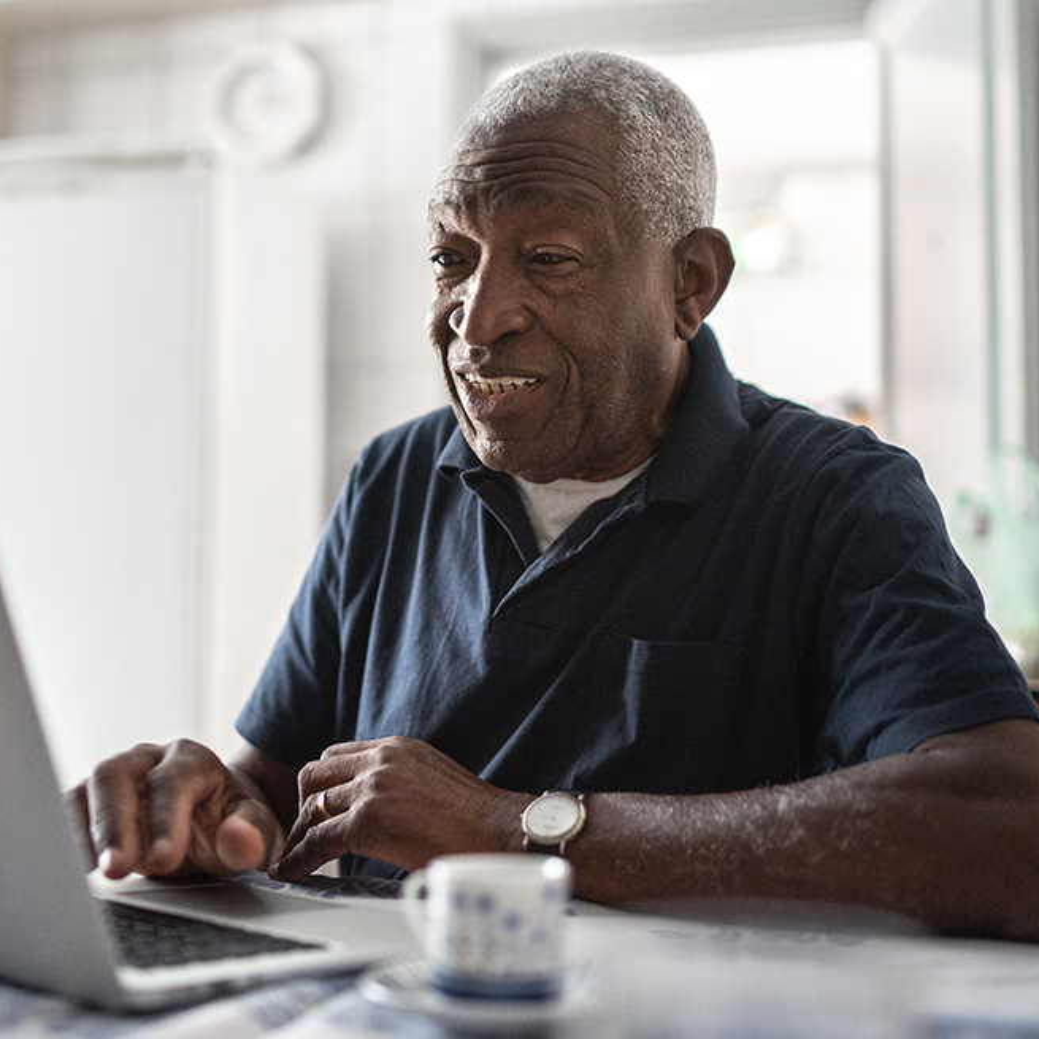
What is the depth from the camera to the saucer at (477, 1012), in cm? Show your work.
Edge pixels: (359, 992), (595, 998)
True size parallel to the image plane: about 9.6 cm
Apparent size = sqrt((595 - 359)^2 + (998 - 992)^2) = 236 px
Focal length: about 1390 px
Depth = focal length * true size / apparent size = 1390 * 9.6 / 236 = 56.5 cm
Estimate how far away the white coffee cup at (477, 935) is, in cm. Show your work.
Edge pixels: (404, 910), (567, 910)
True size parallel to the image plane: about 6.6 cm
Apparent size = 567 - 404 = 163 px
Depth = focal length * true size / apparent size = 1390 * 6.6 / 163 = 56.3 cm
